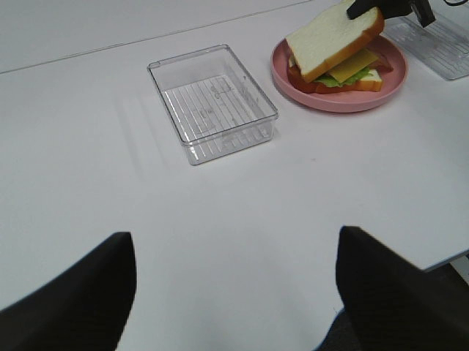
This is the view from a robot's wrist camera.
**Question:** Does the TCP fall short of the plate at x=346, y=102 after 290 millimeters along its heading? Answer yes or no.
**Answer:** Yes

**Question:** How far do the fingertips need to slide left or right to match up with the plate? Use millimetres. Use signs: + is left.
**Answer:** -166

